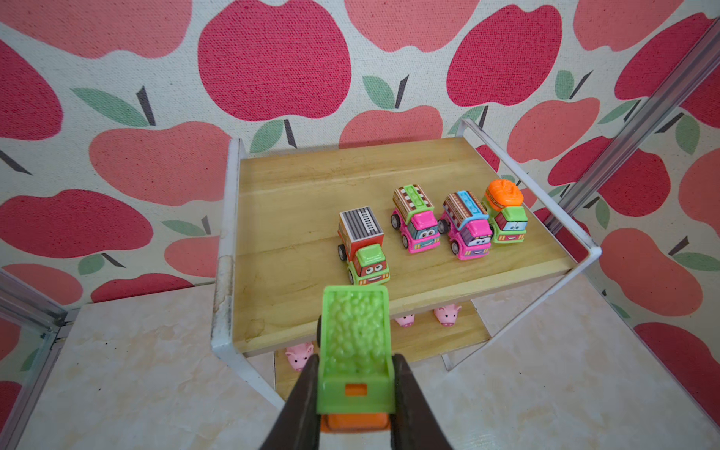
Question: Does the gap between the lens and the green-and-orange truck at (354, 344) exceed 4 centimetres?
Answer: Yes.

Question: What depth does the camera see the point at (460, 337) at?
Answer: Roughly 35.8 centimetres from the viewpoint.

Question: Between the green-and-orange truck at (354, 344) and the point at (519, 53), how far is it?
Answer: Roughly 48.2 centimetres in a straight line.

Question: Tell me how far into the scene the point at (460, 108) sits, measured from the camera.
Answer: Close to 43.1 centimetres.

Question: How much distance separates the camera from the point at (565, 373)?
Answer: Approximately 49.8 centimetres.

Question: Could you tell me how far apart the point at (460, 337) and the point at (565, 373) really are?
Answer: They're about 31.0 centimetres apart.

Question: Looking at this photo, what's the depth of the point at (353, 349)?
Answer: That's 8.9 centimetres.

